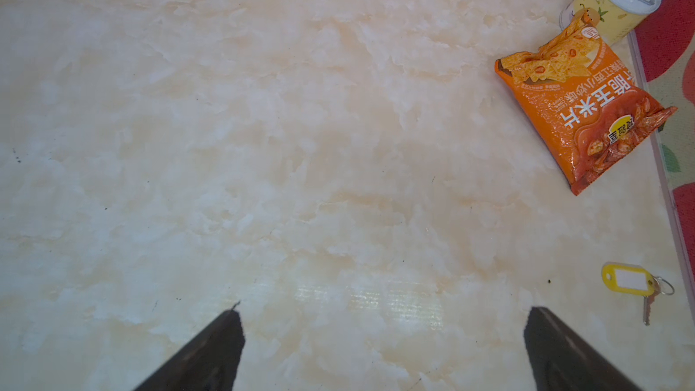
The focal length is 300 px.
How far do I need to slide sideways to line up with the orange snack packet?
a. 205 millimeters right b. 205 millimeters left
a

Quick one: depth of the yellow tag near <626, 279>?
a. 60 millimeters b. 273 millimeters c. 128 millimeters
b

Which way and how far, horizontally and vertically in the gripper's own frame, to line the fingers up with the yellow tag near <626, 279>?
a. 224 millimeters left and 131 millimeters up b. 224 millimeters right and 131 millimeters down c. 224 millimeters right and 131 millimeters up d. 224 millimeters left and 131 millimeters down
b

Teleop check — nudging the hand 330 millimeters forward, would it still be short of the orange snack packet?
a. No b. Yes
a

